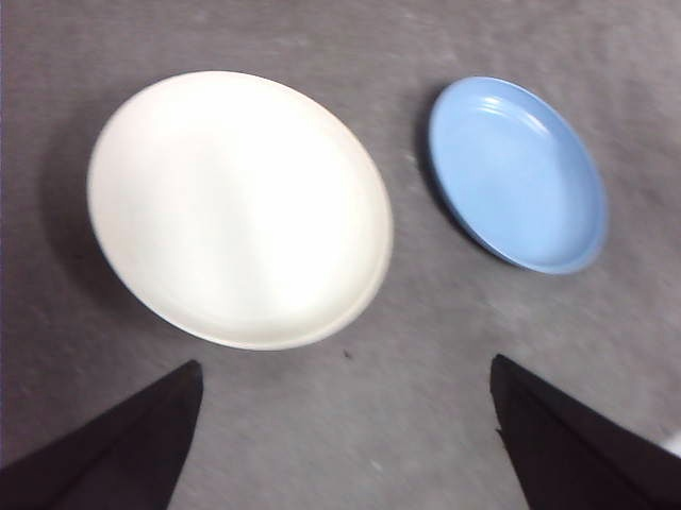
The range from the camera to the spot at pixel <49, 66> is 12.8 in.
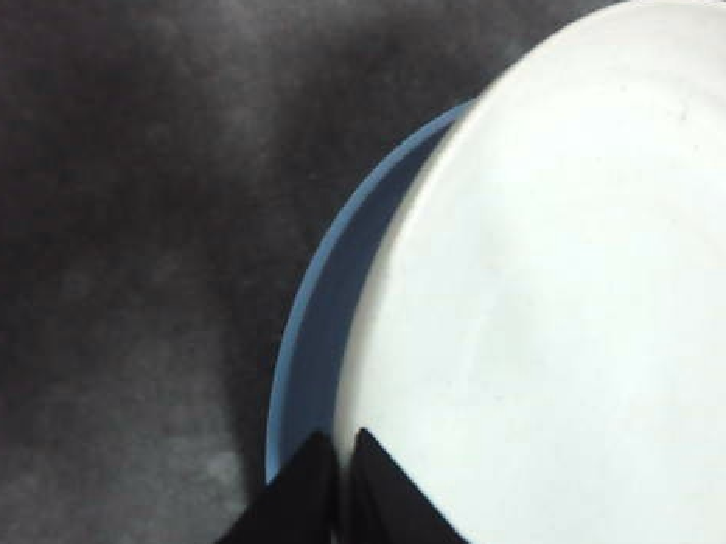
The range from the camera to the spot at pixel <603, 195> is 6.4 in.
